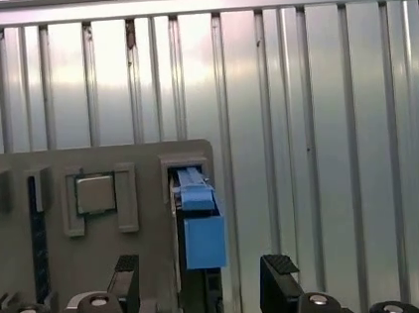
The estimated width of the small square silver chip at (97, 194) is 31 mm.
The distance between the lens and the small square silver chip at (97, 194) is 345 mm.
